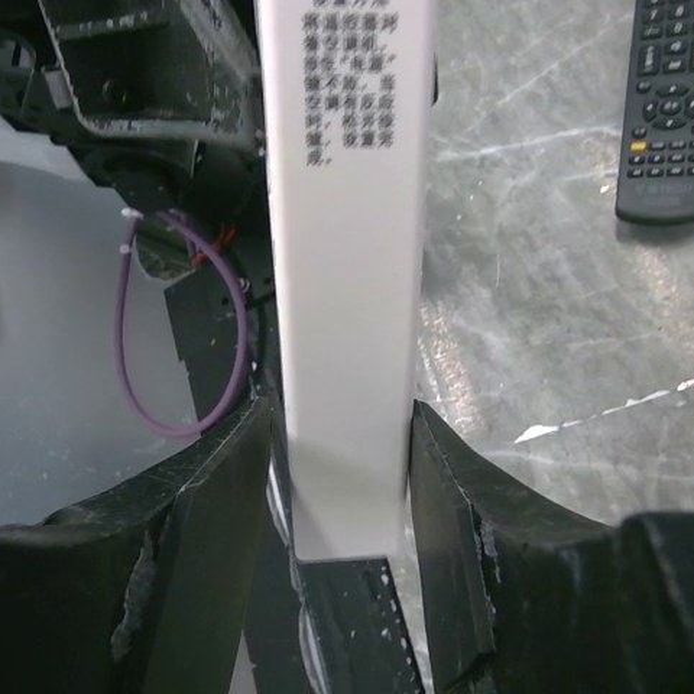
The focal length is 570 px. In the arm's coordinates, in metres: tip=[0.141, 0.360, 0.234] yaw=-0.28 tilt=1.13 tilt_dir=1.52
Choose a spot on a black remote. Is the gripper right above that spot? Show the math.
Black remote: at (678, 39)
Where the gripper would land: (335, 414)
Gap right in the picture ≈ 0.112 m
Gap up in the picture ≈ 0.219 m
Picture right, in the arm's axes = (cos(yaw), sin(yaw)) = (cos(-0.28), sin(-0.28)) = (0.961, -0.276)
Picture up, in the arm's axes = (-sin(yaw), cos(yaw)) = (0.276, 0.961)
Move = gap right × picture right + gap up × picture up = 0.112 × (0.961, -0.276) + 0.219 × (0.276, 0.961) = (0.168, 0.180) m
New position = tip + move = (0.141, 0.360) + (0.168, 0.180) = (0.309, 0.540) m
Distance to move = √(0.168² + 0.180²) = 0.246 m
Lined up (within 0.02 m)? 0.246 ≥ 0.02, so no
